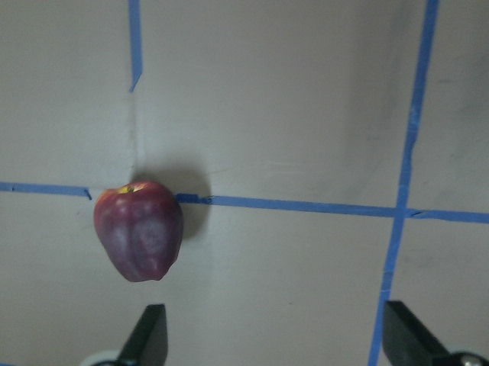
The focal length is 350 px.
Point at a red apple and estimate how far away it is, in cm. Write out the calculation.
Pixel: (138, 217)
Edge pixels: (98, 236), (183, 227)
Size in the image = sqrt((183 - 98)^2 + (236 - 227)^2) = 85 px
True size ≈ 7.1 cm
Distance = focal length * true size / size in the image = 350 * 7.1 / 85 = 29.2 cm
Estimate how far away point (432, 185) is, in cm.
31.8
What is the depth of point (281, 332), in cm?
37.8
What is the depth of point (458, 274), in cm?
34.1
